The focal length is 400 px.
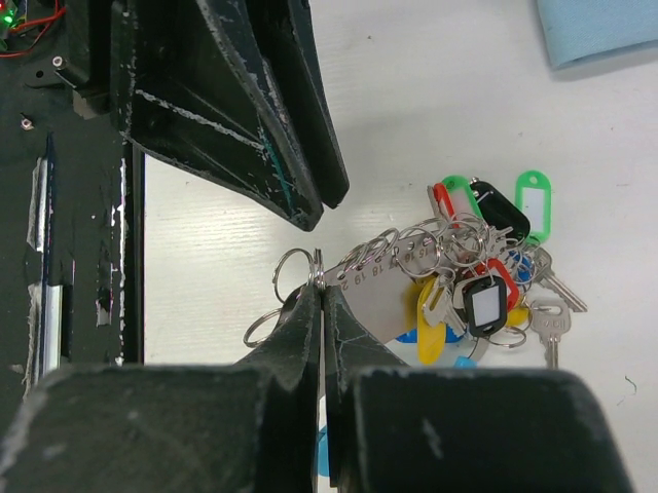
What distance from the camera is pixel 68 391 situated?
0.03 m

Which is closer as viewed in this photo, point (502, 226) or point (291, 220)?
point (291, 220)

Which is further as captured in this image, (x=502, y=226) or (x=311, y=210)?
(x=502, y=226)

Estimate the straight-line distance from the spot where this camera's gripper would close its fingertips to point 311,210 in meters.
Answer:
0.03

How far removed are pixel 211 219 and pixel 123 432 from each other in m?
0.26

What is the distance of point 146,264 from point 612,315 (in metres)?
0.30

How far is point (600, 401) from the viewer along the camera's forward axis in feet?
0.77

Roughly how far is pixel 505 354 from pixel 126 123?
23.5 centimetres

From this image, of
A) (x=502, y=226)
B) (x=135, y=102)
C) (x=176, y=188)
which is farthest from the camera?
(x=176, y=188)

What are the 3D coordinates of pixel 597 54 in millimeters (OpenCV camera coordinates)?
(182, -130, 268)

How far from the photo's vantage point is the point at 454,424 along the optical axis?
3.2 cm

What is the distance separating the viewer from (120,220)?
0.949 feet

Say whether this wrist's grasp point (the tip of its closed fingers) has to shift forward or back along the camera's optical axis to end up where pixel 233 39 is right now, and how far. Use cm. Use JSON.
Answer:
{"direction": "back", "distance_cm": 2.8}

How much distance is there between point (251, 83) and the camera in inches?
5.08

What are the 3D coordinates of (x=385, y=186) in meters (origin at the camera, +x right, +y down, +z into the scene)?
(0.038, -0.041, 0.271)

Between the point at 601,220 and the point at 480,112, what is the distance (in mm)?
104

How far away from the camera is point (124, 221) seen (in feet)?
0.95

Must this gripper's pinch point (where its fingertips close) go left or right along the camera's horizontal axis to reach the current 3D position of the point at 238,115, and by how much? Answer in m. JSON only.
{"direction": "left", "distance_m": 0.030}

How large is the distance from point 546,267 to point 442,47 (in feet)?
0.55

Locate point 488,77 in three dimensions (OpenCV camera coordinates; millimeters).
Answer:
(110, -118, 275)

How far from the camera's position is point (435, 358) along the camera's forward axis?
0.674ft

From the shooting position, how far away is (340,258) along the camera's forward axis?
26.7cm

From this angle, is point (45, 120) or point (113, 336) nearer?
point (113, 336)

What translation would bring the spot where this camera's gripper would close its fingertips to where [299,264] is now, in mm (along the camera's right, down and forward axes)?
(-18, -6, 120)

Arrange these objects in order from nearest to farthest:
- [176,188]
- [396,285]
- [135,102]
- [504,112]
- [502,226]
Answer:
[135,102], [396,285], [502,226], [504,112], [176,188]

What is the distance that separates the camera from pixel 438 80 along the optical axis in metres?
0.28

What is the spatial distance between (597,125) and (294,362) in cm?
27.8
